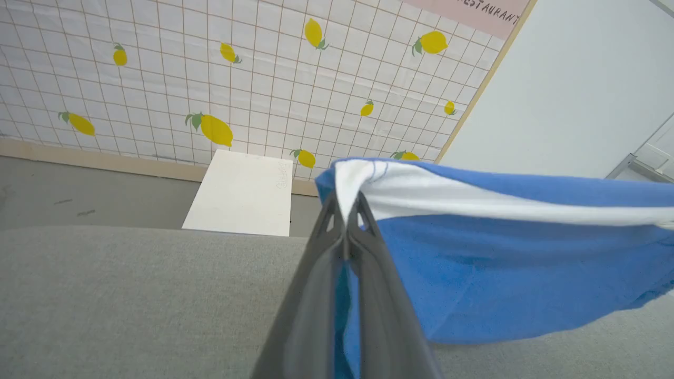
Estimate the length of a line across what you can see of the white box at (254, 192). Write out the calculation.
True size ≈ 22.0 cm
Endpoints: (199, 188), (290, 196)
Size in pixels = √((290 − 199)² + (196 − 188)²) = 91 px
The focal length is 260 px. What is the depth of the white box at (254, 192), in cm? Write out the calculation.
Depth = focal length × true size ÷ size in pixels = 260 × 22.0 ÷ 91 = 62.9 cm
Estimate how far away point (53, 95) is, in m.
0.587
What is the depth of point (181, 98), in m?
0.630
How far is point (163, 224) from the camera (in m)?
0.683
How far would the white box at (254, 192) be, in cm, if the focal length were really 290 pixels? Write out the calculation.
Depth = focal length × true size ÷ size in pixels = 290 × 22.0 ÷ 91 = 70.1 cm
